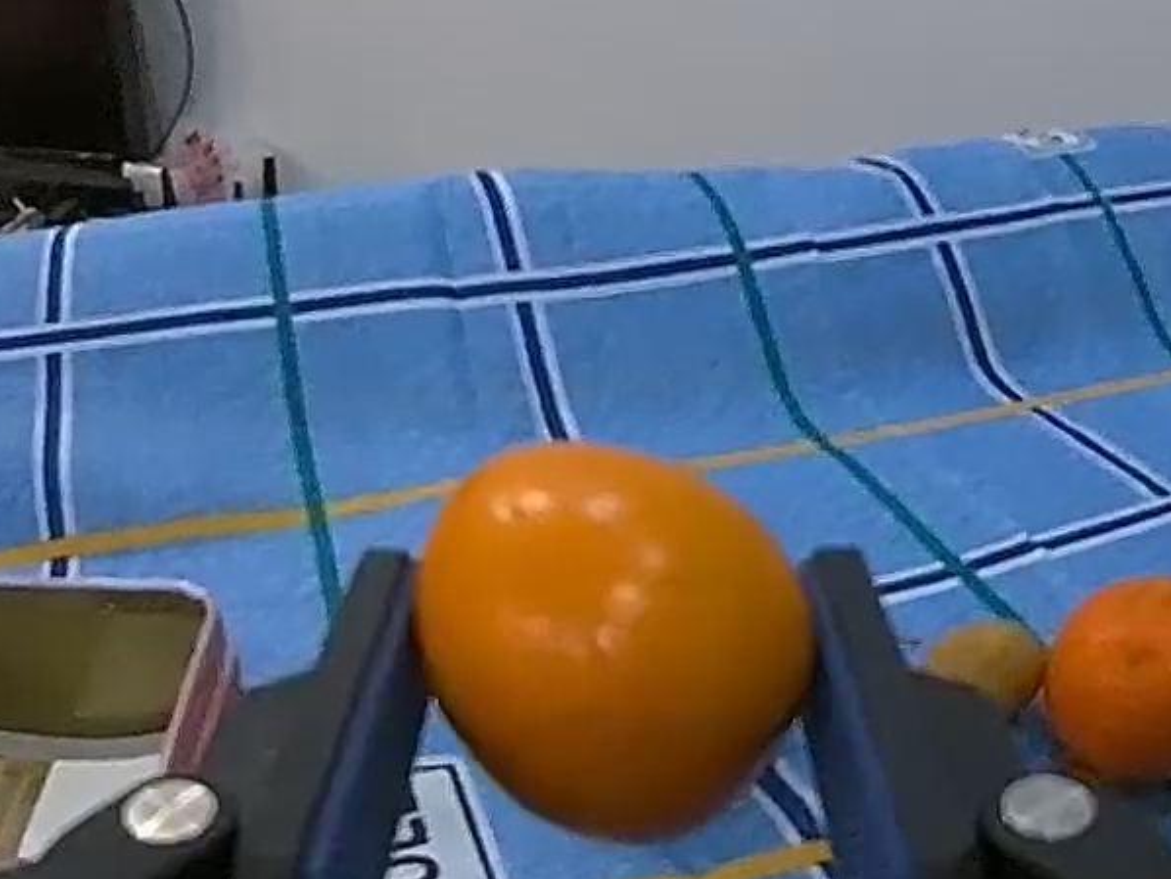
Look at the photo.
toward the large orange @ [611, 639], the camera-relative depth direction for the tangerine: closer
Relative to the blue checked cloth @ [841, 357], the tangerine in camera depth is closer.
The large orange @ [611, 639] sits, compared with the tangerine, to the left in the photo.
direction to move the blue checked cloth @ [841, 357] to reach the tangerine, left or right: right
